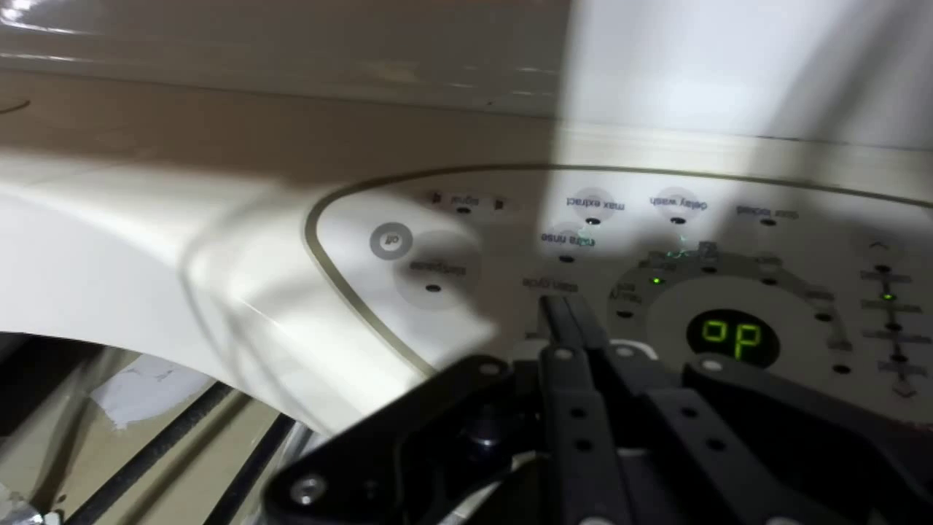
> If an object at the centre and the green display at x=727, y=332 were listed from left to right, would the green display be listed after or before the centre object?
after
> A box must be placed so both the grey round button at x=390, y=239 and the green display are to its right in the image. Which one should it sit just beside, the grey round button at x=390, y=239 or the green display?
the grey round button
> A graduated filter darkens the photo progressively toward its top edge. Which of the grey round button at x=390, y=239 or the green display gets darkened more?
the grey round button
